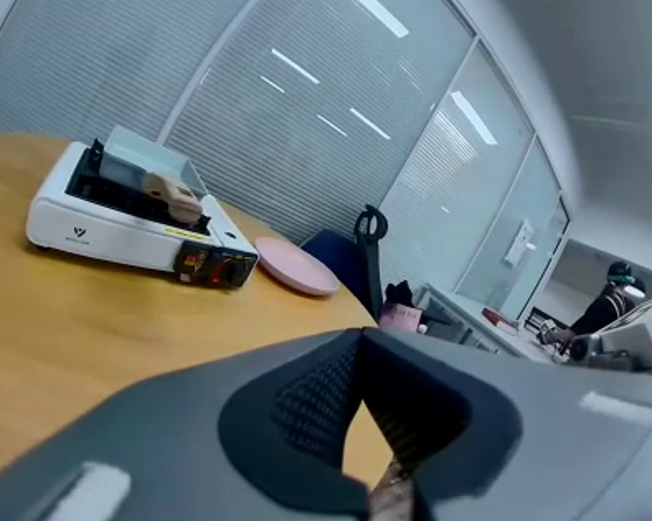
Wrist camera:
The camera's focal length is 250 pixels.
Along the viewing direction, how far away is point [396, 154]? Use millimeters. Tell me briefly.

Seen from the camera, point [396, 154] lies at a depth of 1187mm.

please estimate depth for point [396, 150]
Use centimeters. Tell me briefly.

The distance between the lens and point [396, 150] is 117.6cm.

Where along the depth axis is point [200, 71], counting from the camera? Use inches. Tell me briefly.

Point [200, 71] lies at roughly 30.6in from the camera.

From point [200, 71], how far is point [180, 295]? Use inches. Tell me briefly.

The straight-line distance between point [200, 71] and point [180, 295] is 37.0in.

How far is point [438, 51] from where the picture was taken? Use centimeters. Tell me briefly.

The camera sees point [438, 51] at a depth of 96.3cm.

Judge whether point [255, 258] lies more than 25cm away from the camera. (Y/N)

Y

